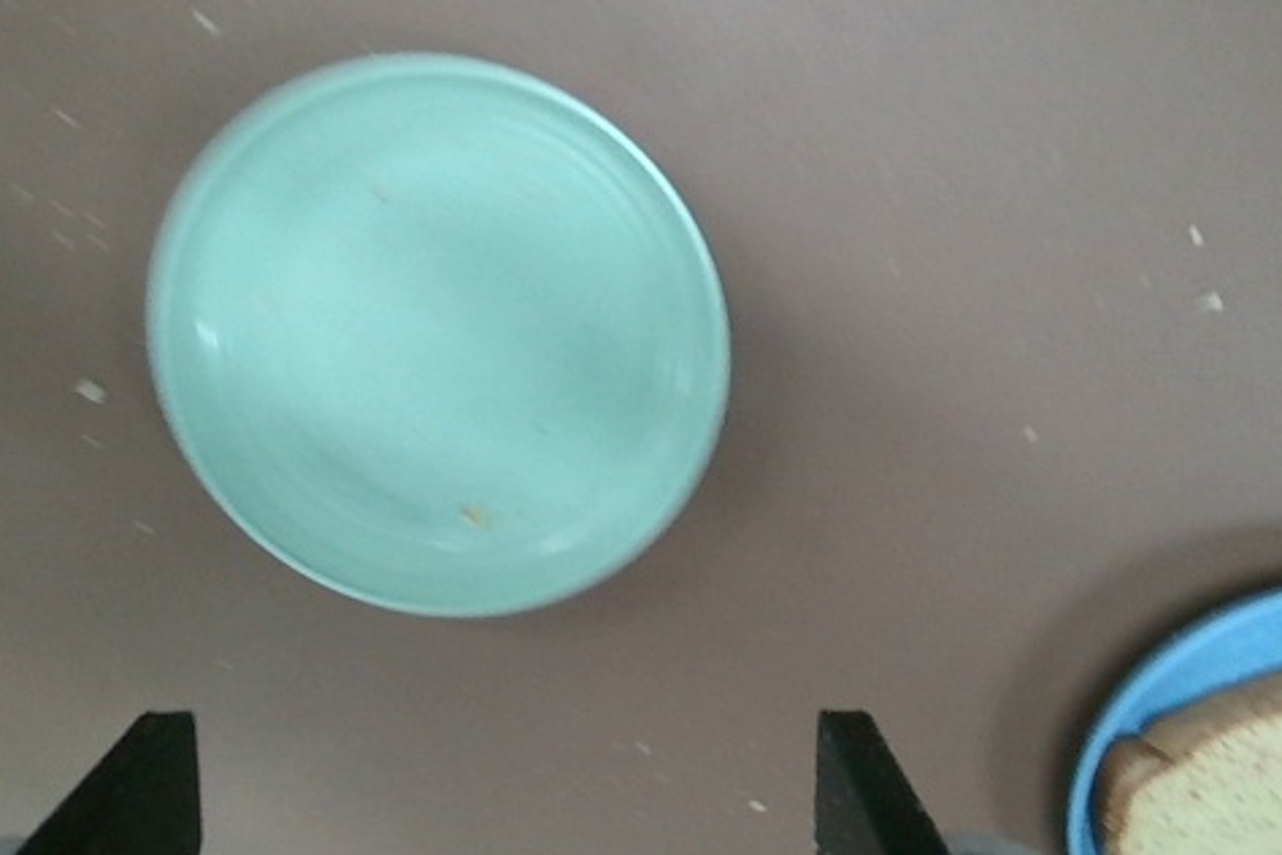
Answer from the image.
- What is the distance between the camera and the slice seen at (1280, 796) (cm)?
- around 38.5 cm
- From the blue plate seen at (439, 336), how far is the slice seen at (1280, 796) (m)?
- around 0.355 m
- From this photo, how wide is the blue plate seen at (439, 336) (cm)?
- around 20.9 cm
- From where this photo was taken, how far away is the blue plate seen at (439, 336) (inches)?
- around 15.0 in
